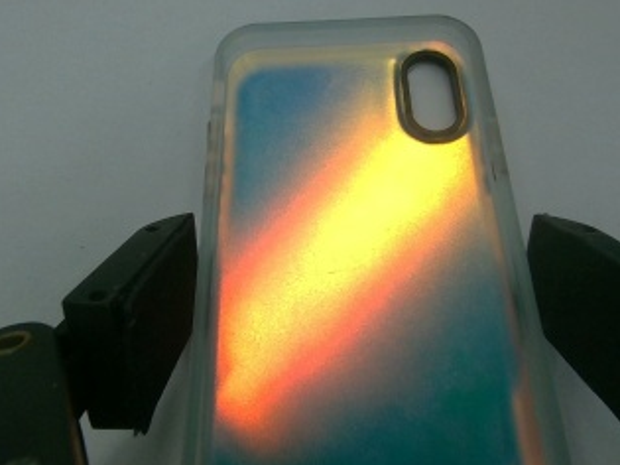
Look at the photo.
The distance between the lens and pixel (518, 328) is 83 millimetres.
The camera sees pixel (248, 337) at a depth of 86 millimetres.
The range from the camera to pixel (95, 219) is 115 millimetres.
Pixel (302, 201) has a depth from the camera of 96 millimetres.
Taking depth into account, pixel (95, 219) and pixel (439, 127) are 92 millimetres apart.
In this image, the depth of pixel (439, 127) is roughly 103 millimetres.
